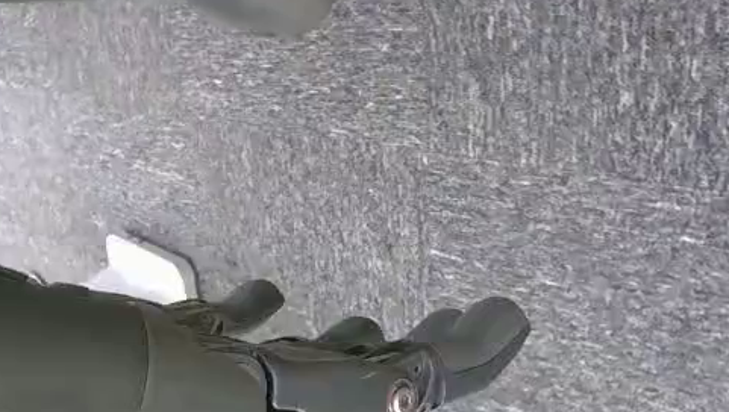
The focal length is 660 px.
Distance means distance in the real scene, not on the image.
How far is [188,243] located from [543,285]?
721mm

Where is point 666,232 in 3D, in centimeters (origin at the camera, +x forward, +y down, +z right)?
(62.9, 2.5, 28.6)

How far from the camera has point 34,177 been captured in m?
1.65

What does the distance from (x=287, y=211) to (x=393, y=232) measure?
207 mm

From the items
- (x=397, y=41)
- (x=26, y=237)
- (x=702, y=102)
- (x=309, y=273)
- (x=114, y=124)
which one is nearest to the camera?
(x=702, y=102)

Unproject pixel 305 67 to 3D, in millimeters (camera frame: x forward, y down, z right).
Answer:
(888, -189, -81)

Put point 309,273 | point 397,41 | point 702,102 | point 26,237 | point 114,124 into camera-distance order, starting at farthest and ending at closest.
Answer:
point 26,237
point 114,124
point 309,273
point 397,41
point 702,102

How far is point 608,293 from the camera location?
2.258 ft

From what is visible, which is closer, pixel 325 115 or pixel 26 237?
pixel 325 115

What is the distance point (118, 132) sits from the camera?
4.220 feet

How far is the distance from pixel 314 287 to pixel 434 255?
25.4cm

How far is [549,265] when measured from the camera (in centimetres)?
72.4

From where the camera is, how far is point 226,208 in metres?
1.11

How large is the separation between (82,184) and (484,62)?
42.88 inches

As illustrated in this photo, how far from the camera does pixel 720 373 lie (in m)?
0.63

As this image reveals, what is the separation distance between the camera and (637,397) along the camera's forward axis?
27.64 inches

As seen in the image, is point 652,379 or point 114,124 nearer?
point 652,379

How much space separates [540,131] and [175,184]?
0.74m

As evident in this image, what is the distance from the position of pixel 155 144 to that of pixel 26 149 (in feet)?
2.12

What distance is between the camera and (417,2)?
73.7cm

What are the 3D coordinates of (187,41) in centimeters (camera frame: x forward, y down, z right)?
(105.2, -26.7, -28.8)

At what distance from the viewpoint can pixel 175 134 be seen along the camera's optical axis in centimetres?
115.2

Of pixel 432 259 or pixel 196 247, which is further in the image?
pixel 196 247
